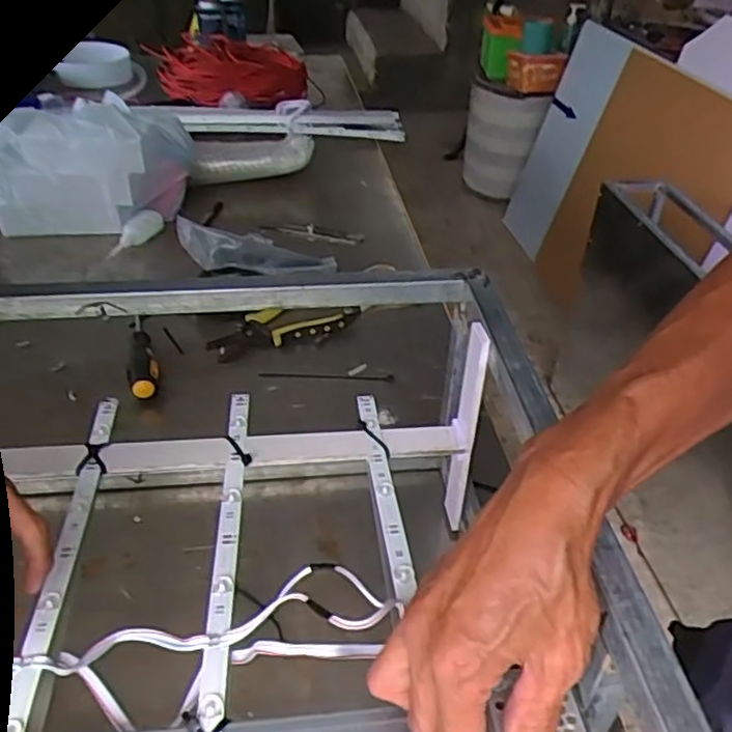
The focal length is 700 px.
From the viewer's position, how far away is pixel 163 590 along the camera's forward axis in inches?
21.43

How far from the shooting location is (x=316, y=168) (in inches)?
45.43

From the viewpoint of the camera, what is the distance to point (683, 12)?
80.65 inches

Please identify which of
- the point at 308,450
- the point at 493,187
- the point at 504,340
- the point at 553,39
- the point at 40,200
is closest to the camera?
the point at 504,340

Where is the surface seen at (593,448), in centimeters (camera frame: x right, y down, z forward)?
(10.1, 3.6, 30.7)

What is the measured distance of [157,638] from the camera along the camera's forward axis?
16.37 inches

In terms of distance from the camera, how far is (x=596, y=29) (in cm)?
213.2

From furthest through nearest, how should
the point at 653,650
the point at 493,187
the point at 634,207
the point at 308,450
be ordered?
1. the point at 493,187
2. the point at 634,207
3. the point at 308,450
4. the point at 653,650

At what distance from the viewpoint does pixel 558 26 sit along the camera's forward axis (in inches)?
96.75

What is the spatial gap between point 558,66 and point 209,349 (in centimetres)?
211.1

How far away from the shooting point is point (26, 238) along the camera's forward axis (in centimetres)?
96.5

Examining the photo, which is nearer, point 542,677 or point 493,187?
point 542,677

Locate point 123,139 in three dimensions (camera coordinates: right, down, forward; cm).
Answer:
(-31.8, -29.8, 91.5)

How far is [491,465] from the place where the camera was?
28.21 inches

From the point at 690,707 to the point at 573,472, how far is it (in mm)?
101

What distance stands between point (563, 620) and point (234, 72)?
4.249ft

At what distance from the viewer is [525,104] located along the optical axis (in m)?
2.510

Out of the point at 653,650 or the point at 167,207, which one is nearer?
the point at 653,650

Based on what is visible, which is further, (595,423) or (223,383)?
(223,383)

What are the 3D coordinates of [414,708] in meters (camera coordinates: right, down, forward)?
(0.022, 0.156, 0.317)

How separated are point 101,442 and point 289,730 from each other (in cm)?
26.3

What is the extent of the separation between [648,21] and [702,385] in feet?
7.097

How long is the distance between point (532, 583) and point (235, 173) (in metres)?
0.953
